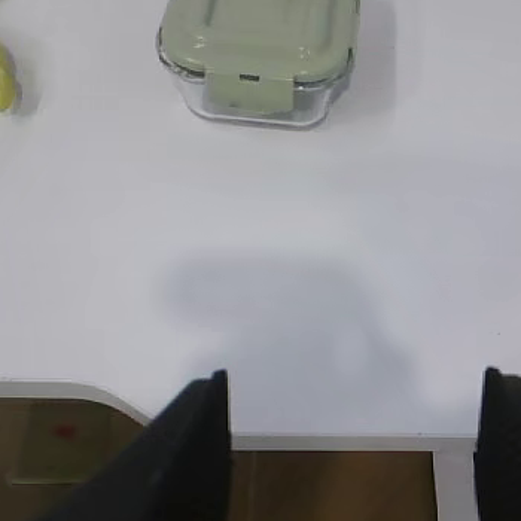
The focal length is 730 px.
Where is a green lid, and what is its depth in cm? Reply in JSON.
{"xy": [259, 20], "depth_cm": 39.2}
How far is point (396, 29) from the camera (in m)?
0.49
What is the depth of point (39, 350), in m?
0.33
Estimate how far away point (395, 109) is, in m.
0.45
